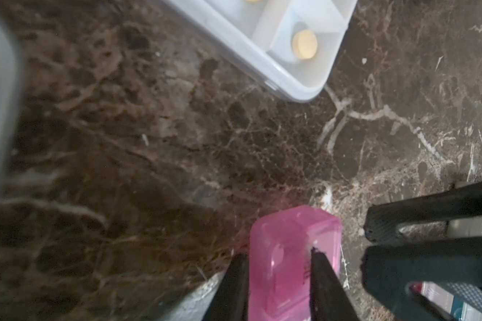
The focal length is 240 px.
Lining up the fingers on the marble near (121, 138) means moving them 1.9 in left and 2.1 in up.
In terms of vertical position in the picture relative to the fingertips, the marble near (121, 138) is further up.
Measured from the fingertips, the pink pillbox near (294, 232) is 0.6 in away.
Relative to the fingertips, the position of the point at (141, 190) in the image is higher.
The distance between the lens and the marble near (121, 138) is 2.9 in.
